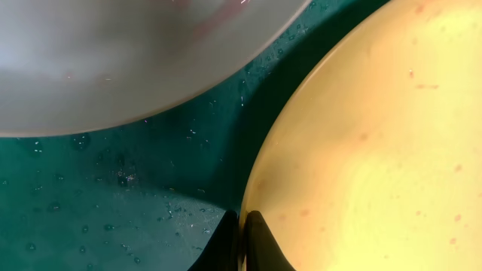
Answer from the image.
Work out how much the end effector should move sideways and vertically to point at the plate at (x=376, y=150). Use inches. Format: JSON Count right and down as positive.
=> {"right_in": 2.2, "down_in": -0.9}
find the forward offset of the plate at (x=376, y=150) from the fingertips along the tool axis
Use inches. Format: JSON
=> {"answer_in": 0.6}
